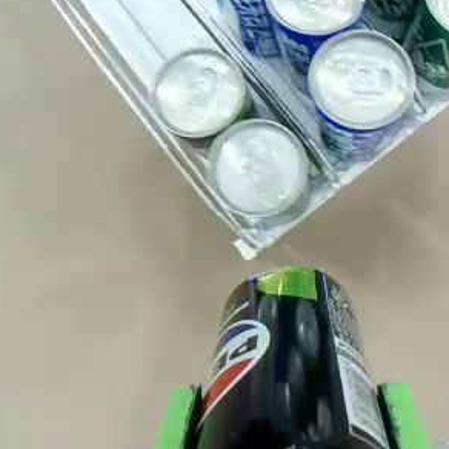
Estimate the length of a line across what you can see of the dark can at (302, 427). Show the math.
Actual span ~ 4.3 cm
Edge pixels: (198, 430), (384, 425)
Apparent span = sqrt((384 - 198)**2 + (430 - 425)**2) = 186 px
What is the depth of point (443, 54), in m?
0.295
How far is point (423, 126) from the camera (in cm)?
40.5
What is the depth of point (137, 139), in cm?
42.1
